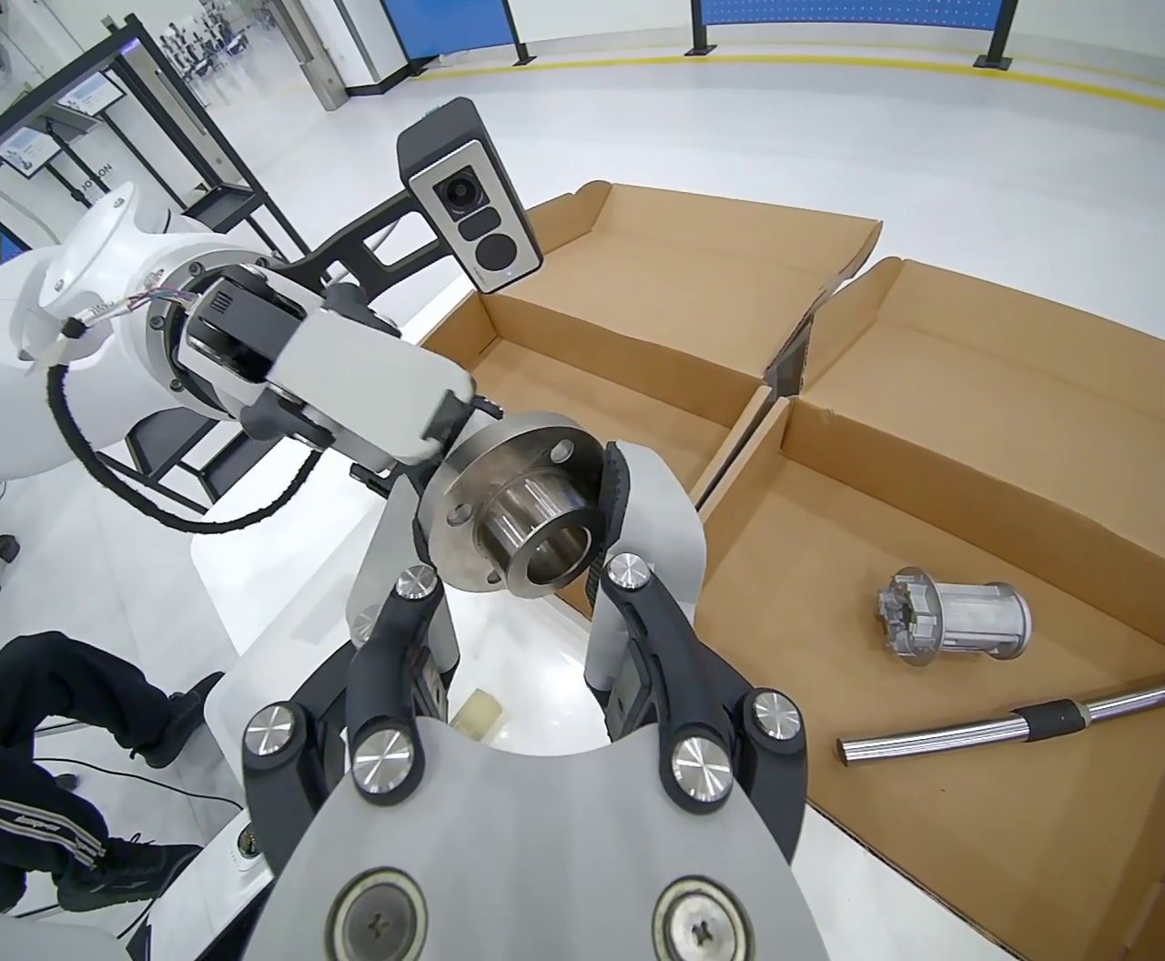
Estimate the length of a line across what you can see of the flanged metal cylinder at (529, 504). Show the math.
Actual span ≈ 4.4 cm
Edges: (419, 508), (596, 503)
Apparent span = √((596 − 419)² + (508 − 503)²) = 177 px
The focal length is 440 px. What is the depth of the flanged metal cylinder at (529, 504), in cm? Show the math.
Distance from the camera = focal length × actual span ÷ apparent span = 440 × 4.4 ÷ 177 = 10.9 cm
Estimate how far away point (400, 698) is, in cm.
6.8
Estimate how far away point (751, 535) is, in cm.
32.8
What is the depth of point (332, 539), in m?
0.435
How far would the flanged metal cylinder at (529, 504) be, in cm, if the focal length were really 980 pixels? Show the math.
Distance from the camera = focal length × actual span ÷ apparent span = 980 × 4.4 ÷ 177 = 24.4 cm
